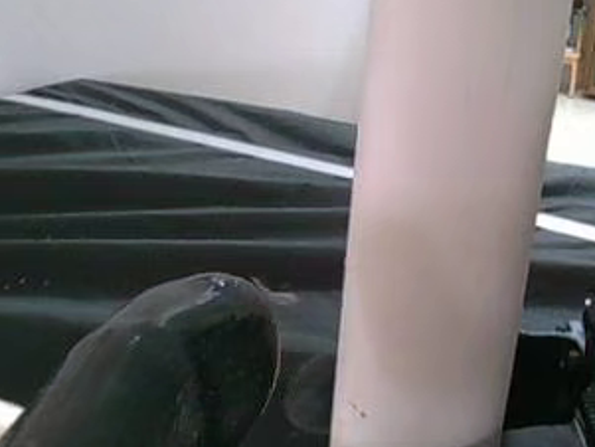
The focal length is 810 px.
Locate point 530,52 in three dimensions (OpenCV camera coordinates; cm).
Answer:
(4.5, -3.3, 15.1)

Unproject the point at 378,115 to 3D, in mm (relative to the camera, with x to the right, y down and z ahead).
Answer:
(16, -21, 160)

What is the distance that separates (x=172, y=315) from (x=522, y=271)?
10.1 cm

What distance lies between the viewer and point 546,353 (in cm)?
18.3

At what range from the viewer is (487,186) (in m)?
0.155

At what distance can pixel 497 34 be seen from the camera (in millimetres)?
149

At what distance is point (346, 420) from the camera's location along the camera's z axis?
17.5 centimetres

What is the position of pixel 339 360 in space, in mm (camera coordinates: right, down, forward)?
(9, 30, 177)

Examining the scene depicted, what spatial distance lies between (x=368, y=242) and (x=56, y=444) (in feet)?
0.347

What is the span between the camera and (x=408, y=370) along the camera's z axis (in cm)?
16.2

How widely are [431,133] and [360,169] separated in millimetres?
19

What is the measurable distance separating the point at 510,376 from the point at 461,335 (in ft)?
0.109

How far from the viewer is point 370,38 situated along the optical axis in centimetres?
16.2

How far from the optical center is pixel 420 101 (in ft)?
0.509

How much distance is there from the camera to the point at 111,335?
78 mm

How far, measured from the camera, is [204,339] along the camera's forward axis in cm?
8.2
